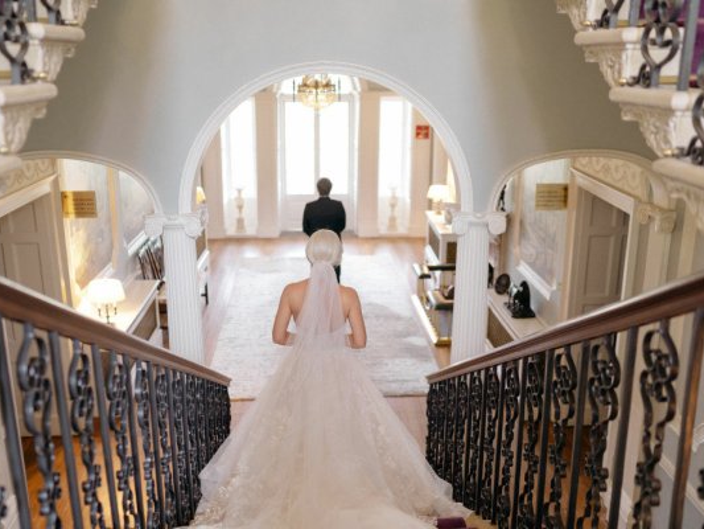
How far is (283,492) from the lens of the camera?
4.54 meters

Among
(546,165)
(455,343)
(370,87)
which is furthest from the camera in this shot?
(370,87)

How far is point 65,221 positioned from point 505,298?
18.6 feet

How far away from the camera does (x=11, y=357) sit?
24.0 ft

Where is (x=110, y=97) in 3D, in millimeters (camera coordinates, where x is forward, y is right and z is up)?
(6250, -2074, 1434)

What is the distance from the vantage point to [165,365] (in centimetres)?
330

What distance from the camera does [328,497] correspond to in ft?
14.4

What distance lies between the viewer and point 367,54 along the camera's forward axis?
250 inches

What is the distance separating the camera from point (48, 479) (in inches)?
78.6

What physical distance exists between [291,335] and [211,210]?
11.1m

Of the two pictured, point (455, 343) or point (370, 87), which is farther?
point (370, 87)

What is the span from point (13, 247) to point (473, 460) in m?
5.35

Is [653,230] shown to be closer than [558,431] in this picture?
No

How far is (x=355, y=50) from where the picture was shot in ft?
20.8

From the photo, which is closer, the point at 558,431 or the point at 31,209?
the point at 558,431

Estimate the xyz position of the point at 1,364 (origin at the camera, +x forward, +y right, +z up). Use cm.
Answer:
(173, -83, -24)

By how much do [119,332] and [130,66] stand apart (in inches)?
170

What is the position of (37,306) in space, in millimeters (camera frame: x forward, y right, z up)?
(1878, -812, -107)

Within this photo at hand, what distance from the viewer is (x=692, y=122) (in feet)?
8.56

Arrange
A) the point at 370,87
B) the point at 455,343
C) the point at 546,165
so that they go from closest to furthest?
the point at 455,343 < the point at 546,165 < the point at 370,87

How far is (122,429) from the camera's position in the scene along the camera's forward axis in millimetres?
2576

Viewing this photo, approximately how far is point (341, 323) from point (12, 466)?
11.6 feet

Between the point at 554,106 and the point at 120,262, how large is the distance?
20.0 ft
